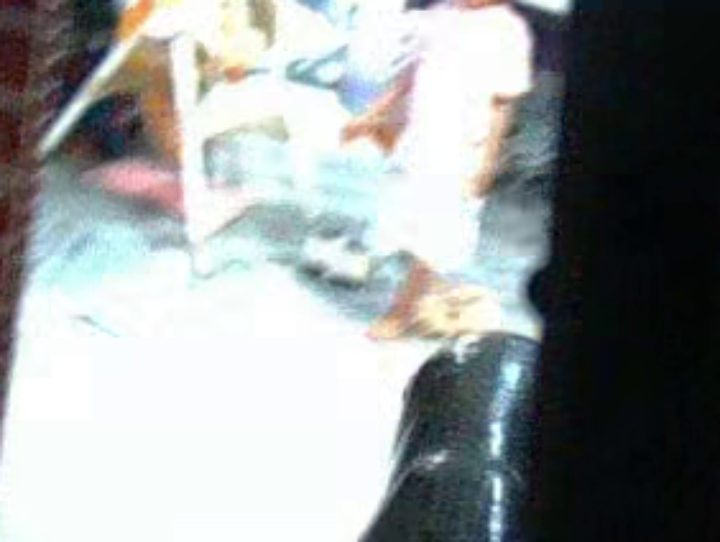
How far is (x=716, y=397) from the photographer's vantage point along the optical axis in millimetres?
53

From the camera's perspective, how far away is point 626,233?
0.05m

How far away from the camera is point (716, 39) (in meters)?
0.05

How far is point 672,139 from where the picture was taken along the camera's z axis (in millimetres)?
52

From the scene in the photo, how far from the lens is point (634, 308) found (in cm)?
5.4

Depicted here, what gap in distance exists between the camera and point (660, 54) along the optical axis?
5.2 cm

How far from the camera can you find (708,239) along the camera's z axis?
0.05m
